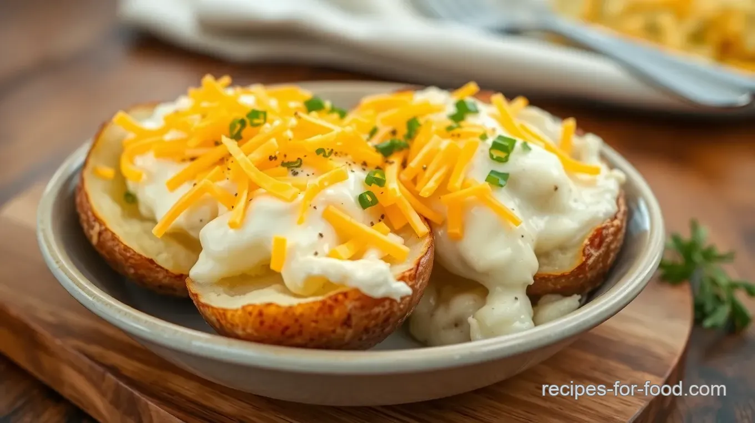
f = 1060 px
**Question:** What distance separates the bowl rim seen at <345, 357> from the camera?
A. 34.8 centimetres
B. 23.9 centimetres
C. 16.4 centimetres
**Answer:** A

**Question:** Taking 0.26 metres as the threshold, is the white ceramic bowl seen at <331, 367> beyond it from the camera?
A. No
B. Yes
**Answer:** B

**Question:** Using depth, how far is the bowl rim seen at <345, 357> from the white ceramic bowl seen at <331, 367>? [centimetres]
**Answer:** 0.6 centimetres

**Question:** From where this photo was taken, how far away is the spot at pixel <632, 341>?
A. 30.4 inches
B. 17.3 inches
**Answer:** B

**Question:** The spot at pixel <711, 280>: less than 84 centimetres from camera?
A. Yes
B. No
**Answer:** A

